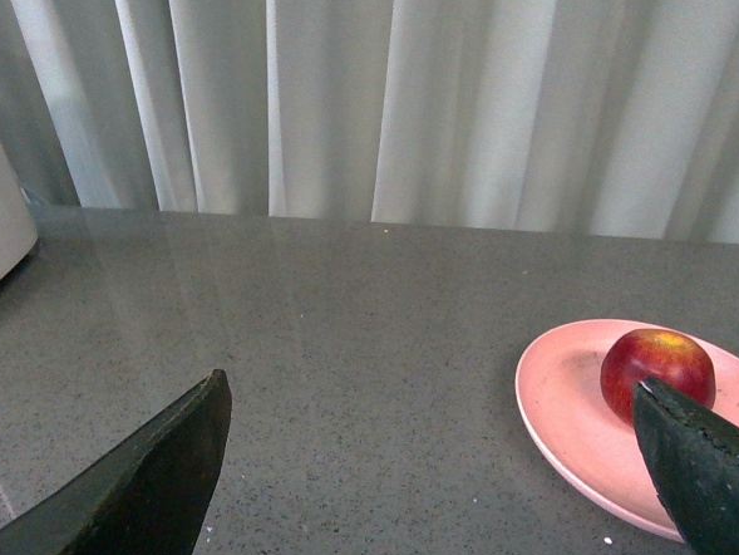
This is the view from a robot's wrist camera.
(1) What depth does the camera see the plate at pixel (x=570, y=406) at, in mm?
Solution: 411 mm from the camera.
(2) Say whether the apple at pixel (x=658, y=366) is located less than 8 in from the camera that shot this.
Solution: no
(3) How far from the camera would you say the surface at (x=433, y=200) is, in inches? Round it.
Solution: Roughly 29 in.
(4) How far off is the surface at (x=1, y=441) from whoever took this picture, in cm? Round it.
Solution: Close to 39 cm.
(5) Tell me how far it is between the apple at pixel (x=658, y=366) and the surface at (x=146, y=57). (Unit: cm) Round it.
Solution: It comes to 66 cm.
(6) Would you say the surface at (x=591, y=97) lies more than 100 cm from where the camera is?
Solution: no
